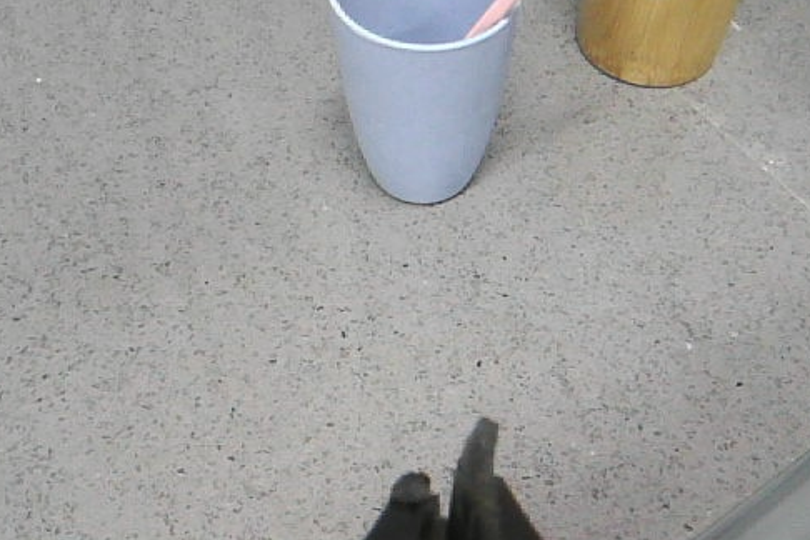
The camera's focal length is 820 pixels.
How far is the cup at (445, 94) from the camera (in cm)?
35.0
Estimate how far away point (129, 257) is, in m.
0.38
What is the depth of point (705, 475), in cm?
34.0
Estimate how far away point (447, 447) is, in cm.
34.1
